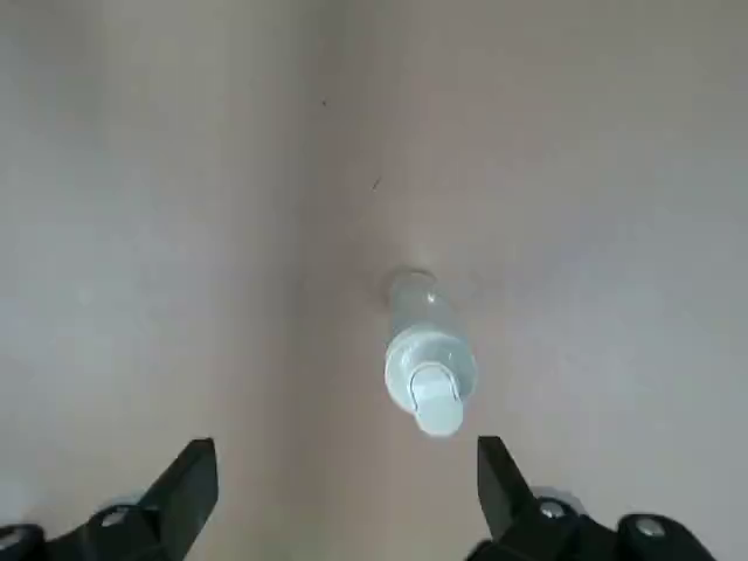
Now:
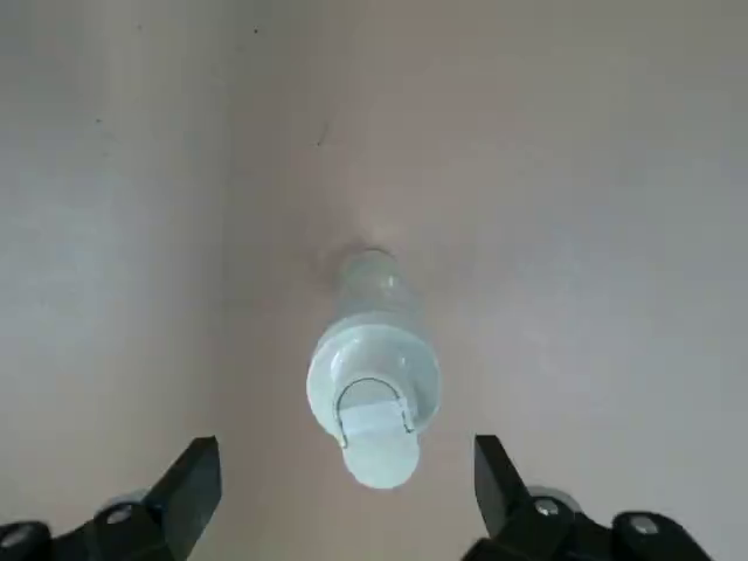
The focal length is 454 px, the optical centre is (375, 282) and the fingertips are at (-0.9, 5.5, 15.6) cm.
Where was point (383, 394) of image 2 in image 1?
[439, 375]
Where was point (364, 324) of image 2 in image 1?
[421, 331]
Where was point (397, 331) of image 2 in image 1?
[445, 336]
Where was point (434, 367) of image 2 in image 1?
[471, 361]
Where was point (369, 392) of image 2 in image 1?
[430, 374]
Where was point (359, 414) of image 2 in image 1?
[424, 388]
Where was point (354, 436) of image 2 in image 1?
[423, 401]
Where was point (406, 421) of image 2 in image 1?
[454, 392]
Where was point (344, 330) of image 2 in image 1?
[408, 335]
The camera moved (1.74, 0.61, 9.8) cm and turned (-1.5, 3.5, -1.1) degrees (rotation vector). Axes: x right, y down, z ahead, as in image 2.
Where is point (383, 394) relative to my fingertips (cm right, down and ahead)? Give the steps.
Match in image 1: (439, 375)
Lens distortion: small
Without the rotation = (439, 375) rotated by (1.5, -3.5, 1.1) degrees = (409, 363)
Disparity in y = 363 - 394 = -31 px
Pixels from centre = 363 - 282 = 81 px
Depth = (focal length × move down - pixels from centre × move ahead) / disparity = (454 × 0.61 - 81 × 9.8) / (-31) = (276.94 - 793.8) / (-31) = -516.86 / (-31) = 16.7 cm
Right of the camera = (x - centre x) × depth / focal length = (383 - 375) × 16.7 / 454 = 0.3 cm
Down from the camera = (y - centre y) × depth / focal length = (394 - 282) × 16.7 / 454 = 4.1 cm
Offset = (right, down, depth) - fingertips = (0.3, 4.1, 16.7) - (-0.9, 5.5, 15.6) = (1.2, -1.4, 1.1) cm
Between the fingers? maybe
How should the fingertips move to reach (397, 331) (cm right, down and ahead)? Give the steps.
Match in image 1: (445, 336)
Lens distortion: small
Without the rotation = (445, 336) rotated by (1.5, -3.5, 1.1) degrees = (416, 325)
Disparity in x = 416 - 397 = 19 px
Pixels from centre = 416 - 375 = 41 px
Depth = (focal length × move right - pixels from centre × move ahead) / disparity = (454 × 1.74 - 41 × 9.8) / 19 = (789.96 - 401.8) / 19 = 388.16 / 19 = 20.4 cm
Right of the camera = (x - centre x) × depth / focal length = (397 - 375) × 20.4 / 454 = 1.0 cm
Down from the camera = (y - centre y) × depth / focal length = (331 - 282) × 20.4 / 454 = 2.2 cm
Offset = (right, down, depth) - fingertips = (1.0, 2.2, 20.4) - (-0.9, 5.5, 15.6) = (1.9, -3.3, 4.8) cm
Between the fingers? no
